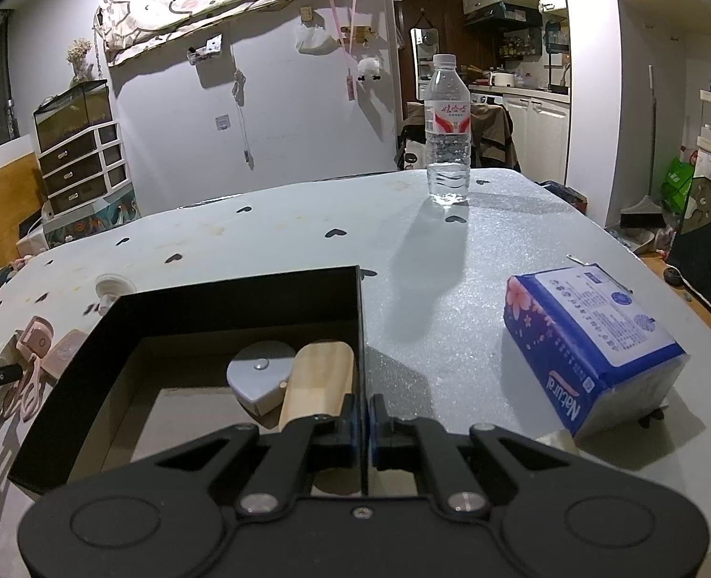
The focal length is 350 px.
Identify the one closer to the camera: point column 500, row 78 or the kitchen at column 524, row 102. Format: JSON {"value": "kitchen at column 524, row 102"}
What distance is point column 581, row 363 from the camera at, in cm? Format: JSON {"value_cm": 16.1}
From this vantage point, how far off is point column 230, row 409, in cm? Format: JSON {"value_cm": 21.9}
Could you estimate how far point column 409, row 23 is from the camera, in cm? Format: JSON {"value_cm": 259.6}
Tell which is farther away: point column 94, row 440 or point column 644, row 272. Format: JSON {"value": "point column 644, row 272"}
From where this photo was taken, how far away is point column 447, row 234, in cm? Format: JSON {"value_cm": 41.2}
